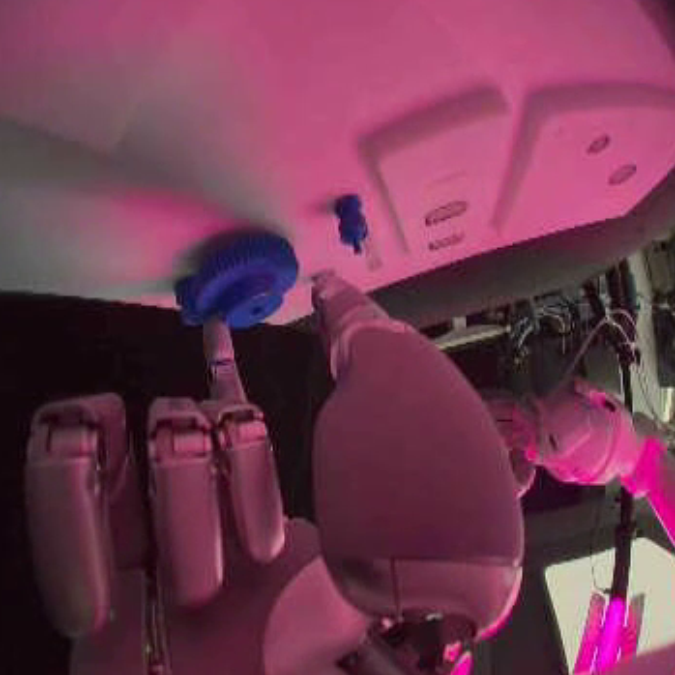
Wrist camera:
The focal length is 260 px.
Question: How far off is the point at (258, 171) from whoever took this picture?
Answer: Approximately 3.4 inches.

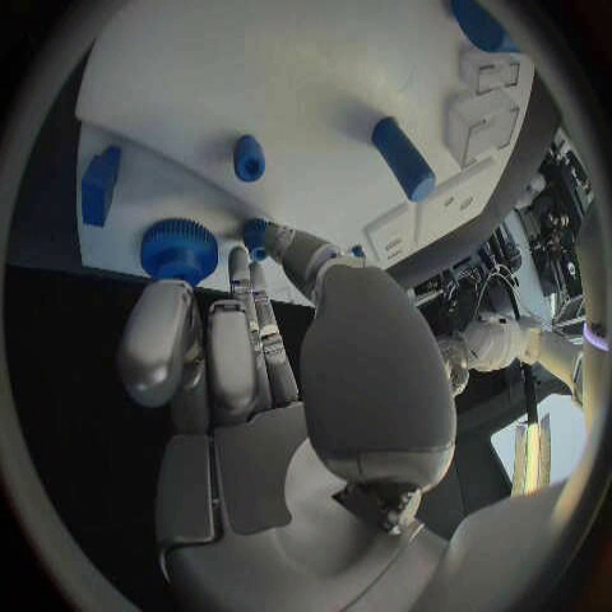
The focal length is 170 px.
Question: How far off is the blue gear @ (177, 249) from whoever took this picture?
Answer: Approximately 3.7 inches.

